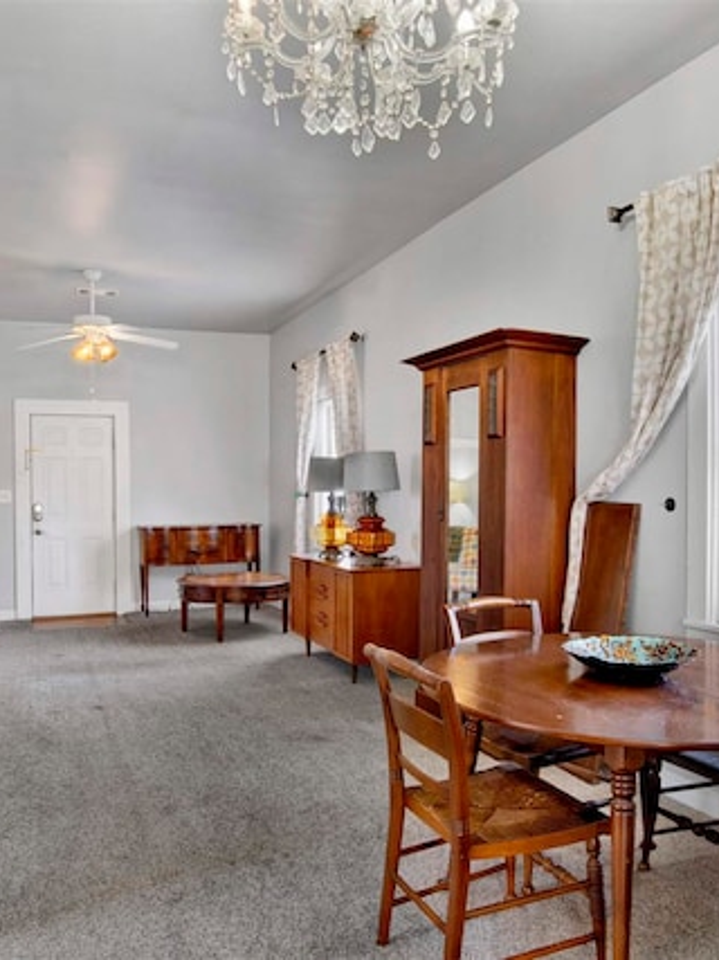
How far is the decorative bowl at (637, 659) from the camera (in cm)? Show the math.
Edge pixels: (562, 647), (695, 653)
Actual size ≈ 37.1 cm
Apparent size = √((695 − 562)² + (653 − 647)²) = 133 px
Focal length ≈ 790 px
Distance = focal length × actual size ÷ apparent size = 790 × 37.1 ÷ 133 = 220.4 cm
